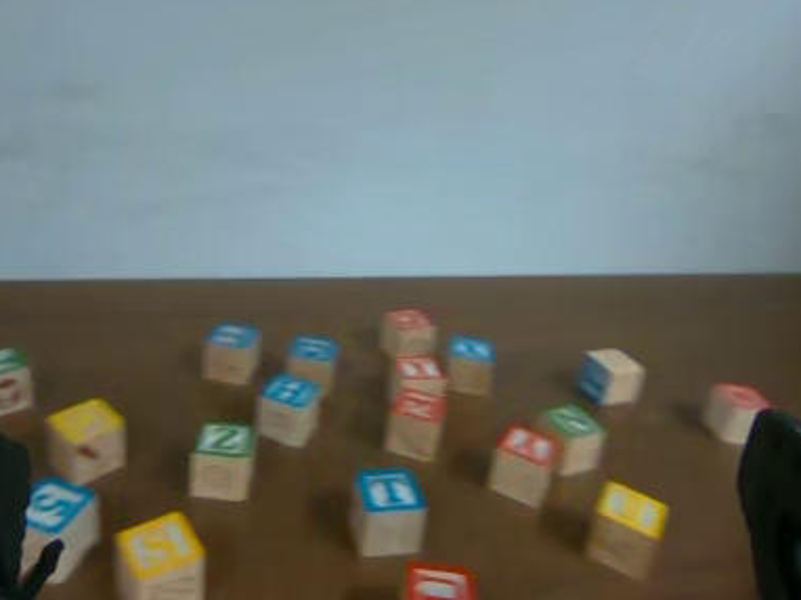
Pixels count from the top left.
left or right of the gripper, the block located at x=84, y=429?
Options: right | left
left
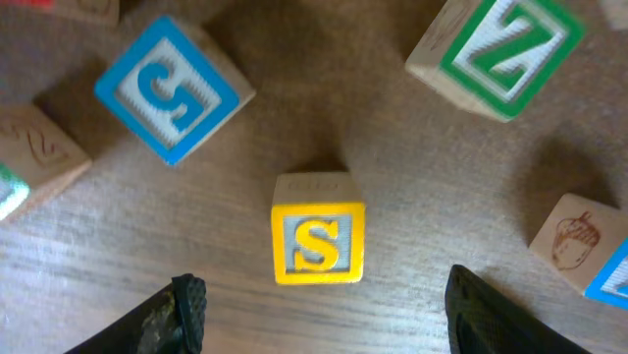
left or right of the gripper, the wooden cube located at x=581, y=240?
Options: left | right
right
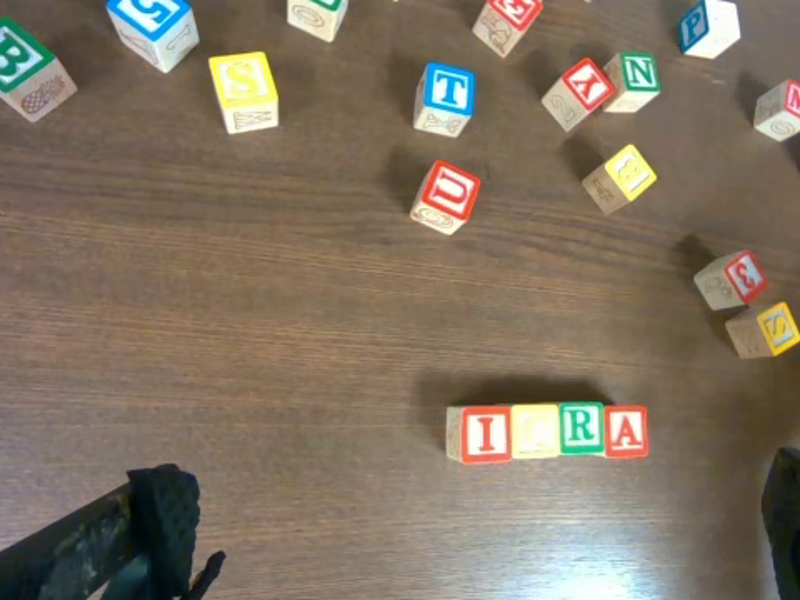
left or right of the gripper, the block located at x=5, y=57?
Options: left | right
left
